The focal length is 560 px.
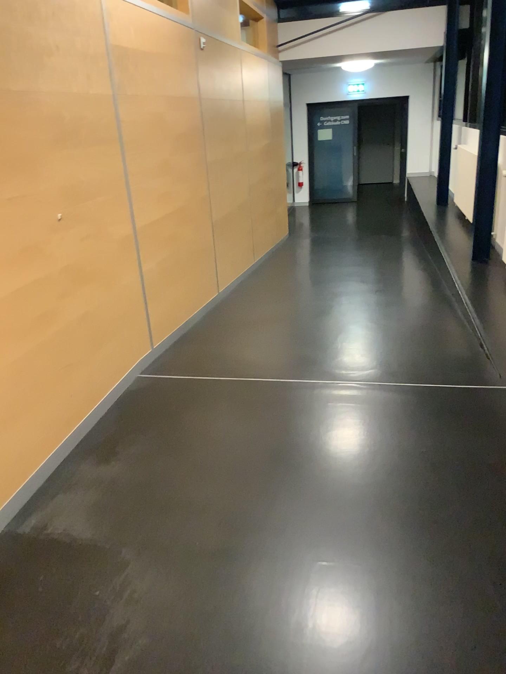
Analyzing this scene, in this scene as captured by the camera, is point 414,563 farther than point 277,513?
No

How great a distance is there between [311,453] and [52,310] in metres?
1.30

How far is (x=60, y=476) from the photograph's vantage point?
95.0 inches

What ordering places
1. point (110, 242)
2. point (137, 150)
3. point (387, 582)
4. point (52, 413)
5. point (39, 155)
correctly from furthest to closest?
point (137, 150) → point (110, 242) → point (52, 413) → point (39, 155) → point (387, 582)

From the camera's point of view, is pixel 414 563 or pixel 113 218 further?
pixel 113 218

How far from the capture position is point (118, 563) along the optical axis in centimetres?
191

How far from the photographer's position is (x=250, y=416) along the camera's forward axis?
111 inches

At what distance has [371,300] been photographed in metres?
4.55

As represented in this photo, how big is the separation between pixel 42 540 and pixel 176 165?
288 cm

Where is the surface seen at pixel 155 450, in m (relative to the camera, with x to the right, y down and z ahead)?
(-0.44, 0.55, 2.56)

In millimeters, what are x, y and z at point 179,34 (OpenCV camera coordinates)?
(-521, -2122, 4023)

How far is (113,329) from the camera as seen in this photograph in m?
3.09

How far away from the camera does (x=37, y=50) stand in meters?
2.32

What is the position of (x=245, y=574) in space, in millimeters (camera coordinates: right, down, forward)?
(-22, 800, 1833)

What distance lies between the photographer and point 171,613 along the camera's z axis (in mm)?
1701

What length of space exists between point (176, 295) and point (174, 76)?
1.55 meters

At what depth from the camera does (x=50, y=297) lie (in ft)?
8.03

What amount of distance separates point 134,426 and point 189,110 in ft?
9.10

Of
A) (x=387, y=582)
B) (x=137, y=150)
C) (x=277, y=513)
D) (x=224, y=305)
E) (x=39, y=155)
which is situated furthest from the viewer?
(x=224, y=305)

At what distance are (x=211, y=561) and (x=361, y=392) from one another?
1356mm

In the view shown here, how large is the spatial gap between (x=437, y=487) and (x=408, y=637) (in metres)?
0.71

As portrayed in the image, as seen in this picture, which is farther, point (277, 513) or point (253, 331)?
point (253, 331)

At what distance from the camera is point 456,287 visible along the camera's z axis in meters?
4.37
